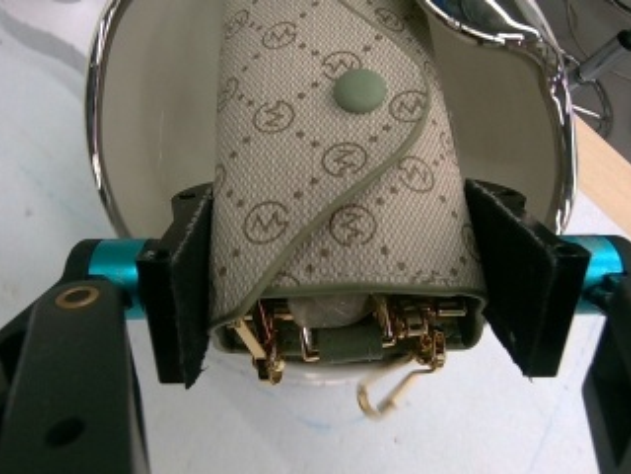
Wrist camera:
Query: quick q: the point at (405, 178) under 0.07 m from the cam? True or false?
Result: False
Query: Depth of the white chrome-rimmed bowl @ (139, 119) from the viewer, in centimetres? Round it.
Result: Approximately 12 cm
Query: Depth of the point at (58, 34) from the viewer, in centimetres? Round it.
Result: Approximately 18 cm
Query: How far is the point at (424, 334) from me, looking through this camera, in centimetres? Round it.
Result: Approximately 9 cm
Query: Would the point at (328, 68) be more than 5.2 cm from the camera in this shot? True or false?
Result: True
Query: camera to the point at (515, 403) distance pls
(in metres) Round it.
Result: Approximately 0.20 m
